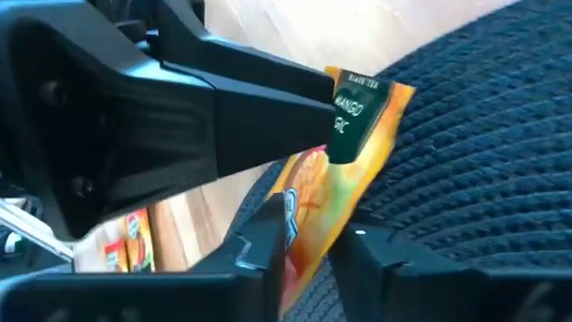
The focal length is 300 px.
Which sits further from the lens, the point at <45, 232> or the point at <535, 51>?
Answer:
point at <45, 232>
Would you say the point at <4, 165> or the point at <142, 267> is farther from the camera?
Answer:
point at <142, 267>
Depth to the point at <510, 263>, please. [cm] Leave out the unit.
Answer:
8.5
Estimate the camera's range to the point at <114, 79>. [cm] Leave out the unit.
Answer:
6.7
